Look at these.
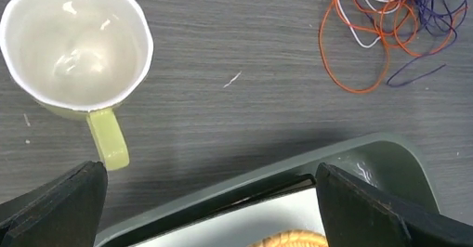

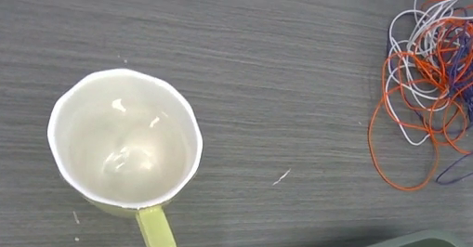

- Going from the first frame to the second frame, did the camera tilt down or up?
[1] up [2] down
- 1
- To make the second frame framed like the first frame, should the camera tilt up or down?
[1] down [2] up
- 1
